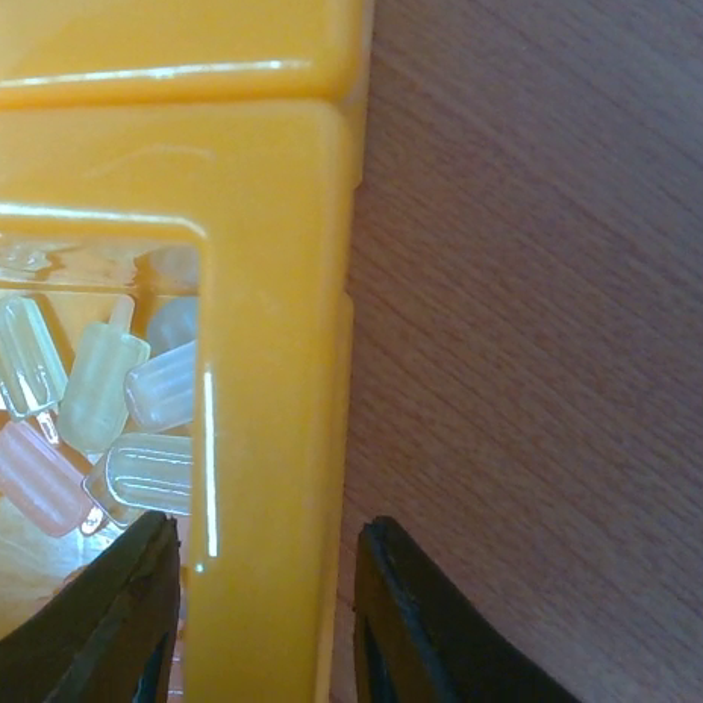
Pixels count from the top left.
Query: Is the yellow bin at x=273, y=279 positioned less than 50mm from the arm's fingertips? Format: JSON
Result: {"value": false}
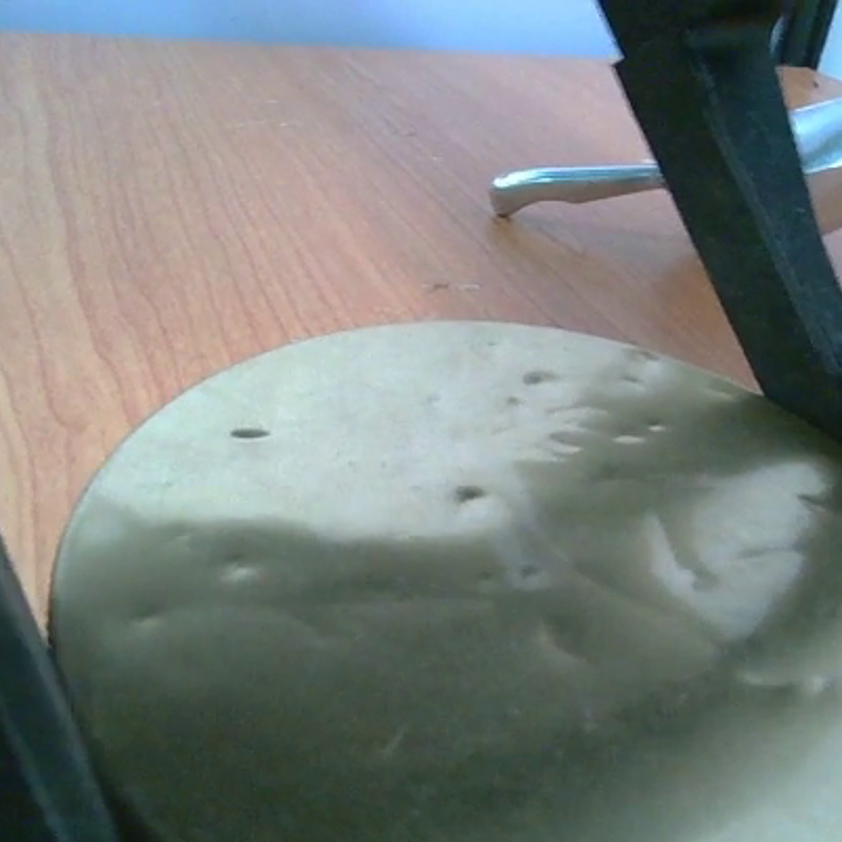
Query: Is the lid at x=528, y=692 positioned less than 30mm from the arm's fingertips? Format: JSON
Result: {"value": false}
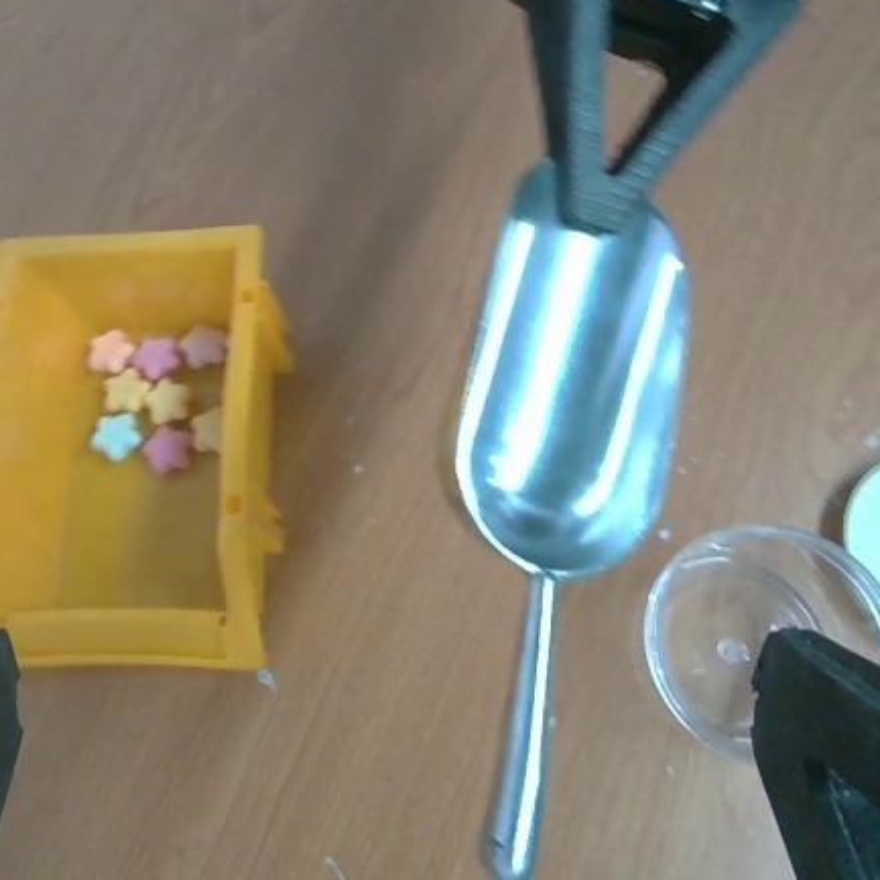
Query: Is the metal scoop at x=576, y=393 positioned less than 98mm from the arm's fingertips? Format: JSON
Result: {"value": false}
